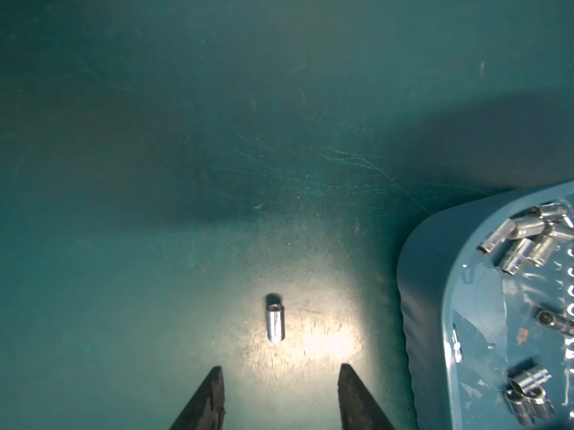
Q: Is 0.03 m more than the distance from the fingertips to the small shiny steel socket near 274,311?
A: no
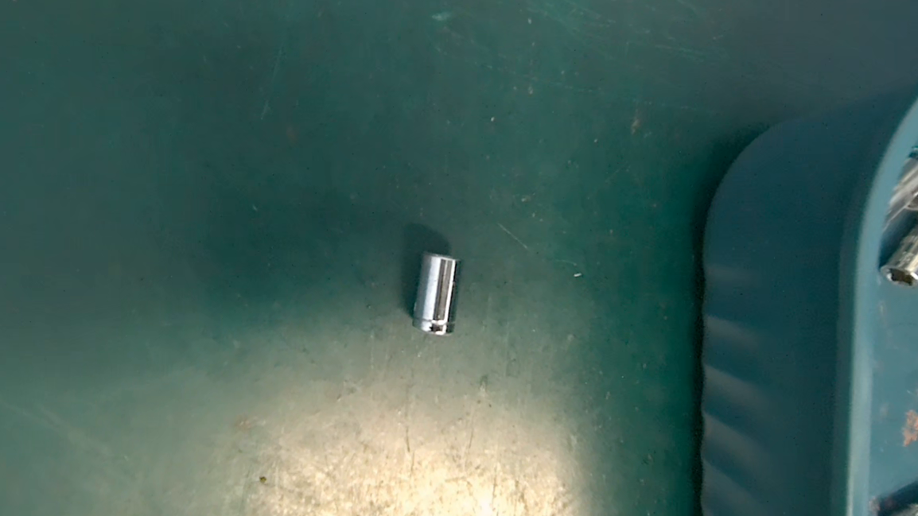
Q: Is 0.041 m more than the distance from the fingertips to the small shiny steel socket near 439,266?
A: no
